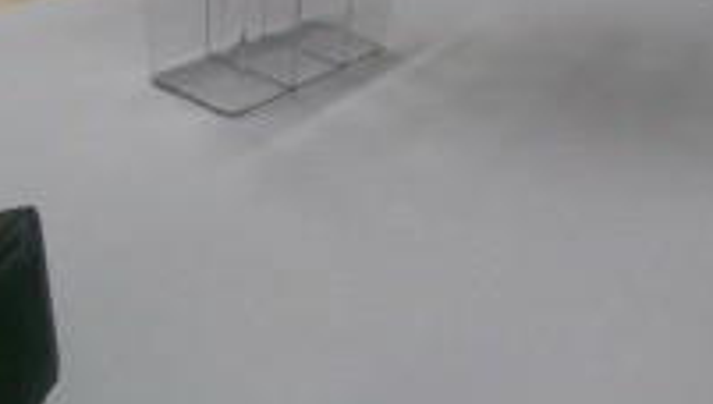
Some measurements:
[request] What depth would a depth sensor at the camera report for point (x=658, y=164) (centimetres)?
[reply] 35.2
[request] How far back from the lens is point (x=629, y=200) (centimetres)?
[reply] 32.4
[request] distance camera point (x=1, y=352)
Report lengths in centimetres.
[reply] 7.9
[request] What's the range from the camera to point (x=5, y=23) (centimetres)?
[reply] 41.7
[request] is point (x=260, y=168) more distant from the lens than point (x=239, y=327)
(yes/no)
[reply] Yes.
